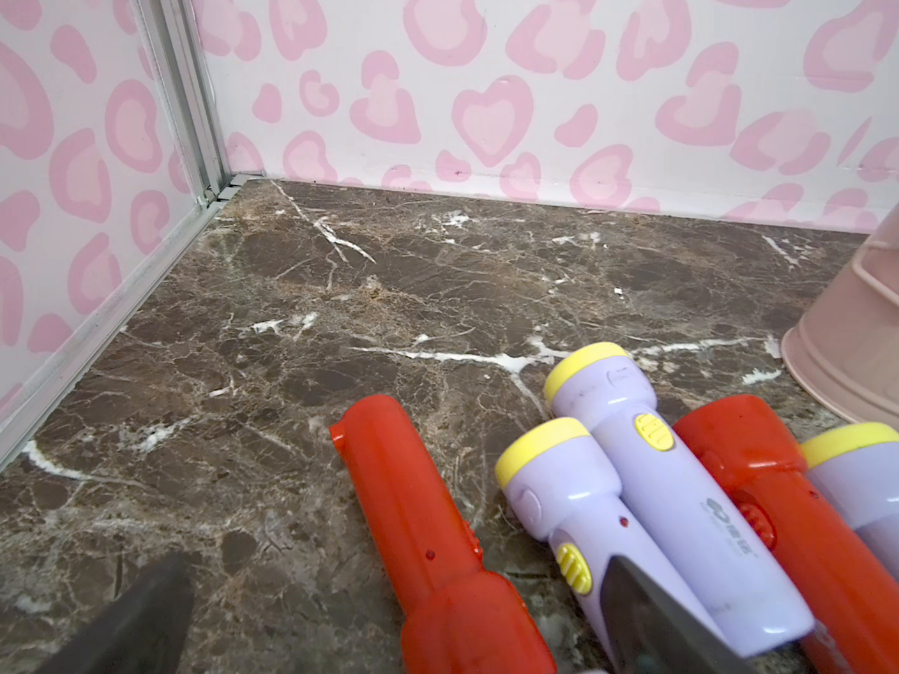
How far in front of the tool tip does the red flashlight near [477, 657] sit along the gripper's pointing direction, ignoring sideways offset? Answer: 1.1cm
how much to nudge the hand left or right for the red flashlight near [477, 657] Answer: 2.5cm right
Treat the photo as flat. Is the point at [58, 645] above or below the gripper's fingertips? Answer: below
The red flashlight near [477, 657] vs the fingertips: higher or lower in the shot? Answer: lower
